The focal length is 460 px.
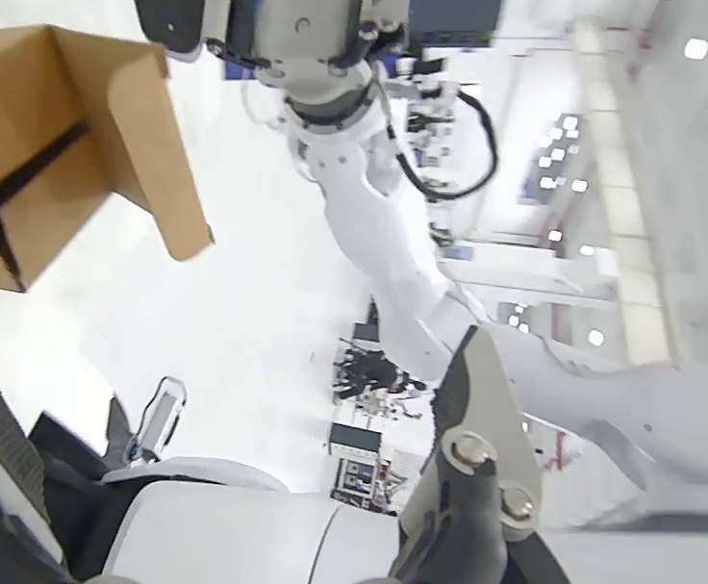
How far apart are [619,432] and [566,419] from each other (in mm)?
47

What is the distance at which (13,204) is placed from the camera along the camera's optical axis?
0.154 m

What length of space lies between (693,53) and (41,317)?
26.276 feet

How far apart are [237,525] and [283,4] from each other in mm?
406

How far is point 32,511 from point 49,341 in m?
0.265

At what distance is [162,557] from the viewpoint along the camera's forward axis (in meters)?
0.376

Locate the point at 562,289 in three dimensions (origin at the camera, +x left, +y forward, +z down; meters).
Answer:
(-2.965, 7.445, -0.029)

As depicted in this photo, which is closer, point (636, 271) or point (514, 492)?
point (514, 492)

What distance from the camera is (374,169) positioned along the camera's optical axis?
41.7 cm

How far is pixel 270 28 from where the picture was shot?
0.879ft

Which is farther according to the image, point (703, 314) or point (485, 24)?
point (703, 314)

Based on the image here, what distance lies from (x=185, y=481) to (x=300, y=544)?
159mm

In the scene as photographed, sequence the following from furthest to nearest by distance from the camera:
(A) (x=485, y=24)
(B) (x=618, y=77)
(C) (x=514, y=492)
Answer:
(B) (x=618, y=77), (A) (x=485, y=24), (C) (x=514, y=492)

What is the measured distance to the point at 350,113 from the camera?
343 mm

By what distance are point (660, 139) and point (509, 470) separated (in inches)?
326.41

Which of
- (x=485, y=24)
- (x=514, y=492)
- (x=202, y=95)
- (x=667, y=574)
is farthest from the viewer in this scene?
(x=485, y=24)

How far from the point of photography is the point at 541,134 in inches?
294.86

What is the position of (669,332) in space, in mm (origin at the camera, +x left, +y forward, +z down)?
(-4104, 6902, 543)

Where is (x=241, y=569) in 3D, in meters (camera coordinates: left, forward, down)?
(0.093, 0.372, 0.240)

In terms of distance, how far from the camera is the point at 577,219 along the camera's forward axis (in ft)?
24.809

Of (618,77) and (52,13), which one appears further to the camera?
(618,77)

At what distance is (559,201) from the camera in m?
7.625

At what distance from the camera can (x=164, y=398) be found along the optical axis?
1.731m
